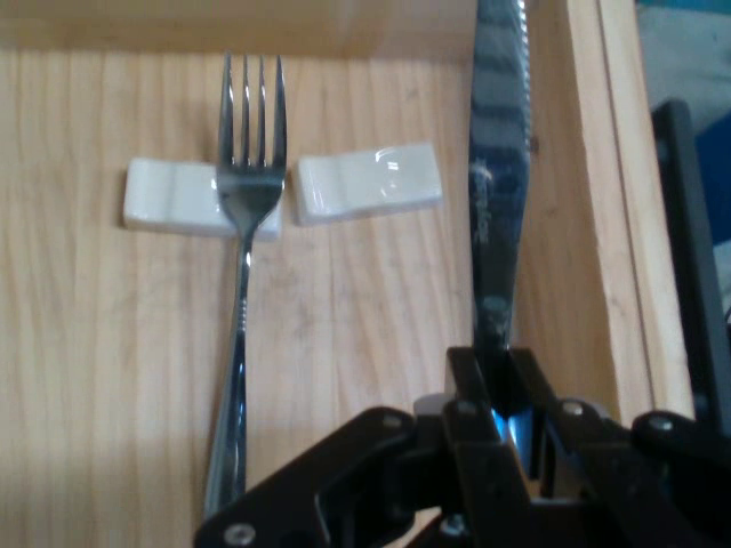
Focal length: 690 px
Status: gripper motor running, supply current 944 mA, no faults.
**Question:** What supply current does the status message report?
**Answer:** 944 mA

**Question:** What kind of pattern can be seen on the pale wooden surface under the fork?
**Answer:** Wood grain

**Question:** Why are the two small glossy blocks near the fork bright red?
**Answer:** They aren't red; the two small glossy blocks are white.

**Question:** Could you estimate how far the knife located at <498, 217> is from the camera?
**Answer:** About 17.0 cm.

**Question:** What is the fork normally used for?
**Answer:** Picking up and eating food

